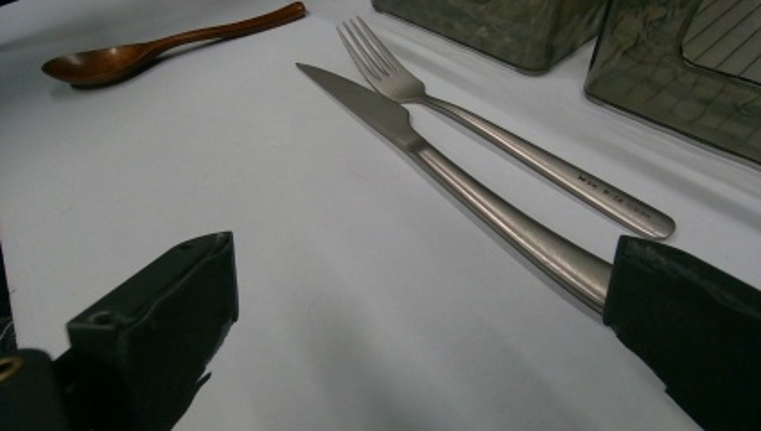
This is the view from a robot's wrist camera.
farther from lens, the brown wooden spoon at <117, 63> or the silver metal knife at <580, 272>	The brown wooden spoon
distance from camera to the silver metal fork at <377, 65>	23.5 centimetres
